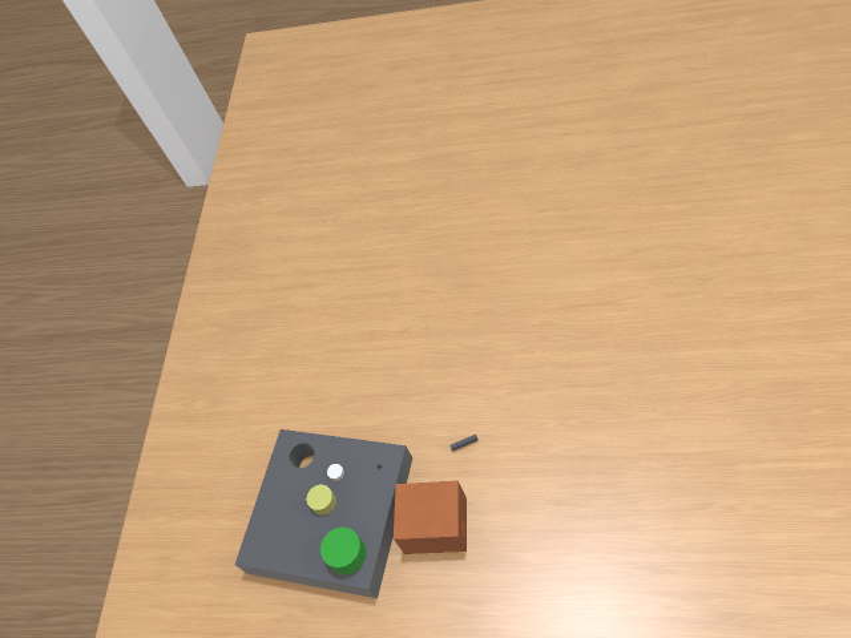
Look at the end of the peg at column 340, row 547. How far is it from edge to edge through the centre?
4.5 cm

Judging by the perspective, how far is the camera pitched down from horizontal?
55°

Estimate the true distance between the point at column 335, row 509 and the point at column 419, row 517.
10.6 cm

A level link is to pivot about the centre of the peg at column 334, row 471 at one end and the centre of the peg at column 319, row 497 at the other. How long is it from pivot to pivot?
3.7 cm

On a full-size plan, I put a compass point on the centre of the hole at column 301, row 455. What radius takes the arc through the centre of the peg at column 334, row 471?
5.3 cm

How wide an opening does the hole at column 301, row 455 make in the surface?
3.2 cm

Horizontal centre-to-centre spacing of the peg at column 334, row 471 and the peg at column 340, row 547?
10.0 cm

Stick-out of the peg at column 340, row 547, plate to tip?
2.7 cm

